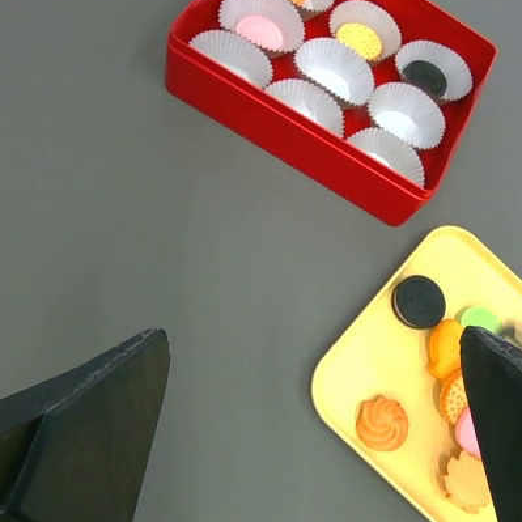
**Question:** To crop the orange swirl out of the photo while keeping the paper cup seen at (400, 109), which edge should you trim from: top or bottom?
**Answer:** bottom

**Question:** Scanning the gripper right-to-left across the camera view, does it line up with the paper cup before or after crossing where it is now?
**Answer:** before

**Question:** If this photo were rotated 180 degrees, would the paper cup end up left of centre?
**Answer:** yes

